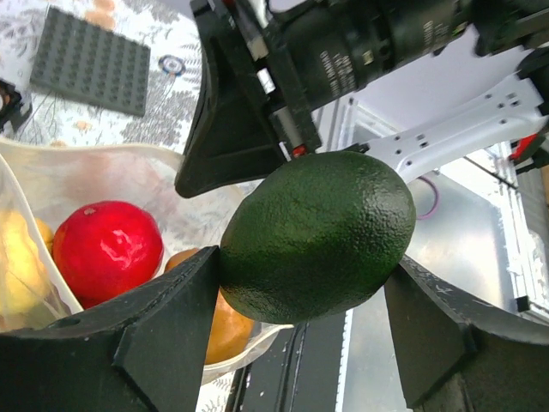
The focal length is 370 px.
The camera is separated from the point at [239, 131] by 224 millimetres.
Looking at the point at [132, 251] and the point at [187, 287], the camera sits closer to the point at [187, 287].
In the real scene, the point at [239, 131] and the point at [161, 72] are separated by 405 millimetres, point to point.
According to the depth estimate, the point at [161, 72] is 568 millimetres from the camera.
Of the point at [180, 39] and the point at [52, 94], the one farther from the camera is the point at [180, 39].
